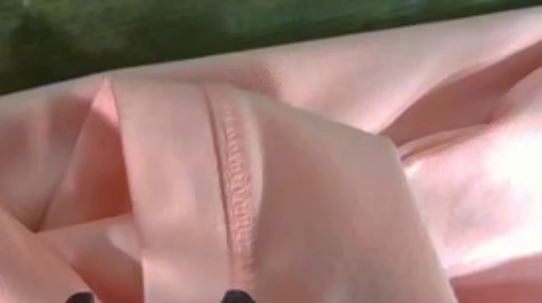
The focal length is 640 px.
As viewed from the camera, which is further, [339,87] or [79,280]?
[339,87]

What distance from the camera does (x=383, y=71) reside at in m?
0.146

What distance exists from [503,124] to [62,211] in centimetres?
9.8

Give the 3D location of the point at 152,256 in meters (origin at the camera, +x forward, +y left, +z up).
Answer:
(0.119, 0.022, -0.019)

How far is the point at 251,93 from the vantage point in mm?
130

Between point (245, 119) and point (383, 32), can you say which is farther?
point (383, 32)

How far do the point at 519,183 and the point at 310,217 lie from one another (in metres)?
0.057

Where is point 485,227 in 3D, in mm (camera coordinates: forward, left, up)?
(154, -47, -16)

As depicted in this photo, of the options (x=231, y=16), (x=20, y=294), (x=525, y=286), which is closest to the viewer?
(x=20, y=294)

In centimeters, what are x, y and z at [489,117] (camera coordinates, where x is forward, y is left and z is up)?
(15.5, -4.9, 0.8)

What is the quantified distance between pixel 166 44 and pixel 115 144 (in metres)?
0.024

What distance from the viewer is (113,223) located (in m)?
0.124

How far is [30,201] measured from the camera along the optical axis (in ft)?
0.408

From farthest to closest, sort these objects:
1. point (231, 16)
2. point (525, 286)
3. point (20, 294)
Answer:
point (525, 286), point (231, 16), point (20, 294)

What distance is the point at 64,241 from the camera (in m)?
0.122

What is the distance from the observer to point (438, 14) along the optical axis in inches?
5.99

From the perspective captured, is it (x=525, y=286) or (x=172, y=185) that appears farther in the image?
(x=525, y=286)

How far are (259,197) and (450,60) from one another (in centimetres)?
5.7

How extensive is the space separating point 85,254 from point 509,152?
95mm

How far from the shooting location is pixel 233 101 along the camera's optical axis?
127 mm

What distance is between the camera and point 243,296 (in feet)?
0.301

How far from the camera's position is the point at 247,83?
137 mm
